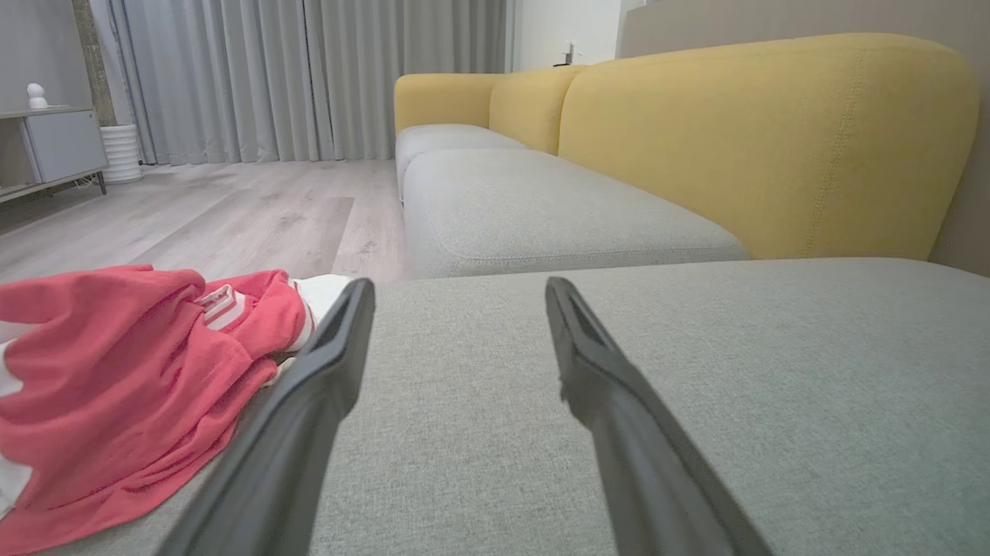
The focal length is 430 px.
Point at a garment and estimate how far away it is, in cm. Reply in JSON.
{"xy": [85, 374], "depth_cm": 21.1}
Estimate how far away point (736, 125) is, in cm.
80.6
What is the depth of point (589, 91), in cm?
142.7
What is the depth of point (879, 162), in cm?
63.1
